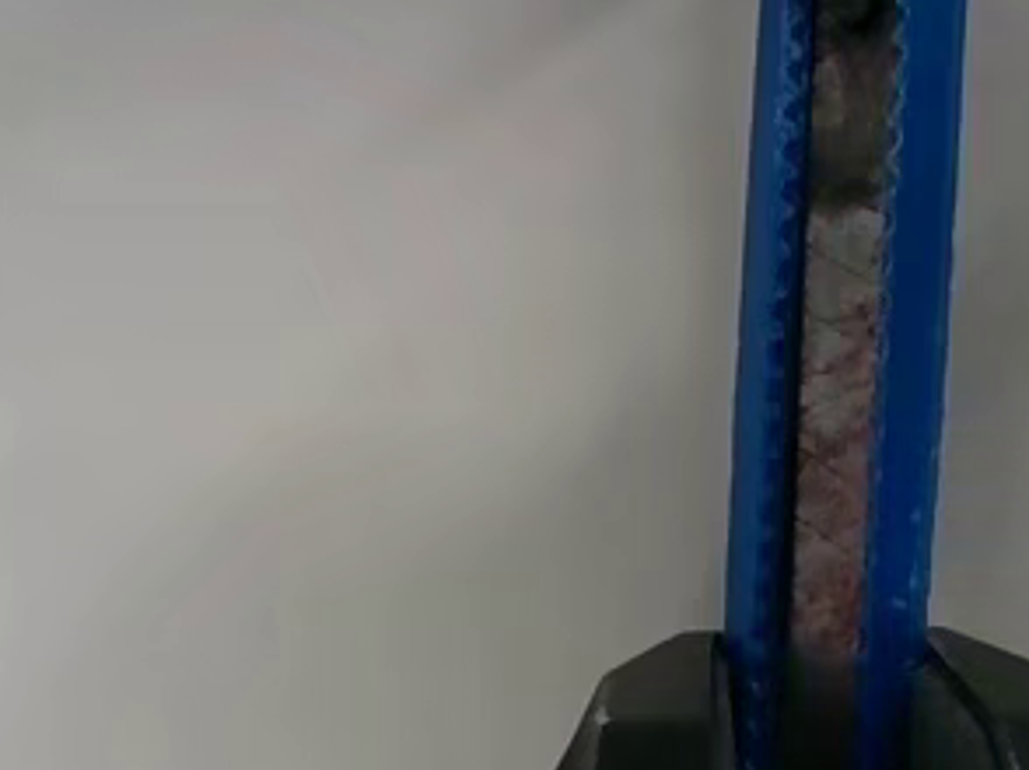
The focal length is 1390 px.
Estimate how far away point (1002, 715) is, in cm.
7.7
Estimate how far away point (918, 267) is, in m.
0.086
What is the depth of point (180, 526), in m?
0.107
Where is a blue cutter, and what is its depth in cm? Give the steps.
Position in the image: (848, 260)
Edge pixels: (737, 421), (939, 436)
Apparent span = √((939 - 737)² + (436 - 421)²) = 203 px
Physical span ≈ 1.3 cm
Distance from the camera = focal length × physical span / apparent span = 1390 × 1.3 / 203 = 8.9 cm
